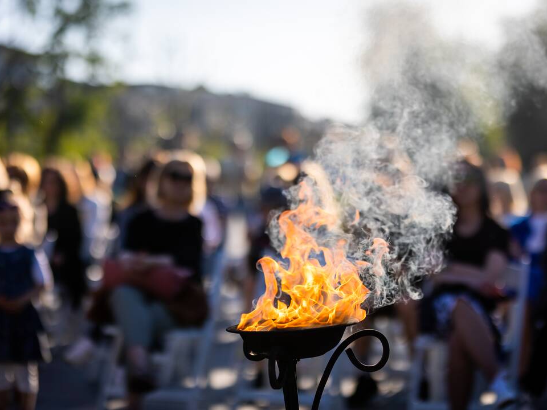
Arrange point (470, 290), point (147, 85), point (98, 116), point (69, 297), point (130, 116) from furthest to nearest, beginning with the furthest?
point (130, 116), point (147, 85), point (98, 116), point (69, 297), point (470, 290)

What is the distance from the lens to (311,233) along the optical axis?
3171 mm

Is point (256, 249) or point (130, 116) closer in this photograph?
point (256, 249)

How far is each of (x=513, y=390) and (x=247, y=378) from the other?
2254mm

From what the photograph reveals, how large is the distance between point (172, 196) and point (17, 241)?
1.16 m

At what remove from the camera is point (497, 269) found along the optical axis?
471 centimetres

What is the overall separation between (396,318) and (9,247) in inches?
127

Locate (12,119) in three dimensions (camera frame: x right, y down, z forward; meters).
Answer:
(-5.34, -1.75, 14.74)

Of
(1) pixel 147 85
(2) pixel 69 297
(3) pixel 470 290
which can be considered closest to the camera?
(3) pixel 470 290

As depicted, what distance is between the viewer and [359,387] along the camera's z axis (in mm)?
5189

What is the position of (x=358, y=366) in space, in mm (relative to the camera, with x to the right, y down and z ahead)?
(295, 564, 2489)

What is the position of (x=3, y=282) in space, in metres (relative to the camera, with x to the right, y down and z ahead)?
(-1.71, 0.49, 4.57)

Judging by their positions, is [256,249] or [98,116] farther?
[98,116]

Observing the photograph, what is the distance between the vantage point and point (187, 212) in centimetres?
541

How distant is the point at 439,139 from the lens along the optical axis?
407 centimetres

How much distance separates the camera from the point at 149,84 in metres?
30.6

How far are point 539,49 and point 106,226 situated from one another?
6188 mm

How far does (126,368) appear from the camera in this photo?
15.5 ft

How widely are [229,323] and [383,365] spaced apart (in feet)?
18.4

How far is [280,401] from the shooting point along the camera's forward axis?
16.2ft

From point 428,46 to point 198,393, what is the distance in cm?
272

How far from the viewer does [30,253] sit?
4649 millimetres

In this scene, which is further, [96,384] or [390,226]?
[96,384]
